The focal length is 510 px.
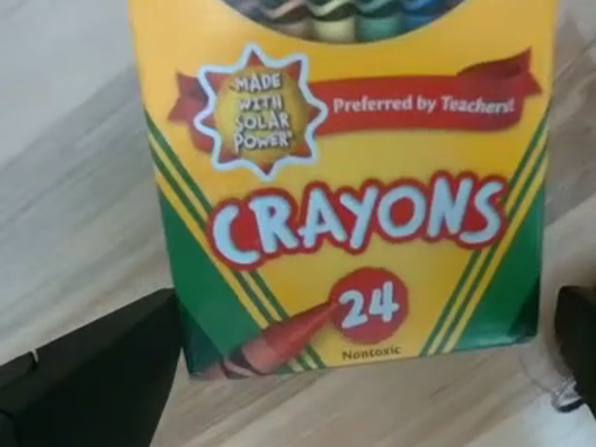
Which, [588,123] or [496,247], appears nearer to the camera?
[496,247]

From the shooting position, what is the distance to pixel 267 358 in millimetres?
100

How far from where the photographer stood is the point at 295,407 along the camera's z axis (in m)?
0.136

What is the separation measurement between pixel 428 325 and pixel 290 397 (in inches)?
2.13

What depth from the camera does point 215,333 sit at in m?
0.098

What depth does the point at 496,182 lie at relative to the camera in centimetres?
8.9

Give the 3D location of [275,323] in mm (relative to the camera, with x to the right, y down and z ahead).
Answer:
(-4, 19, 97)

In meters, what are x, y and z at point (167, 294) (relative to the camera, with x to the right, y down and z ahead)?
(-0.026, 0.014, 0.104)

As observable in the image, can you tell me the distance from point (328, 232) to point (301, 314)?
1.7 cm

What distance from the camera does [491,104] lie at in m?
0.085

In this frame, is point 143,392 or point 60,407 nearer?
point 60,407

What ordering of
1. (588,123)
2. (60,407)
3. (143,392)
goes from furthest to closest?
1. (588,123)
2. (143,392)
3. (60,407)

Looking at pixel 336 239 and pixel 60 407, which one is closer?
pixel 60 407

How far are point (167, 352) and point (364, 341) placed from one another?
0.038 m

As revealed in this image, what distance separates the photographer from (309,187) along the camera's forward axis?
0.089 meters

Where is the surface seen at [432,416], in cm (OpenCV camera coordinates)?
(3.7, 5.4, 13.9)

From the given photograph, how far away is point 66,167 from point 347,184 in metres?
0.066

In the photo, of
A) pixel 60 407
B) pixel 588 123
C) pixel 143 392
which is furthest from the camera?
pixel 588 123

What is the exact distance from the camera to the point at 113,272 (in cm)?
12.3

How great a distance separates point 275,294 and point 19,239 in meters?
0.065

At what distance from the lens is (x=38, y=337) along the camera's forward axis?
0.417 ft

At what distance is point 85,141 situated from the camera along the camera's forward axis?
0.374 feet

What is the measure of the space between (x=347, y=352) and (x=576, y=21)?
90 millimetres
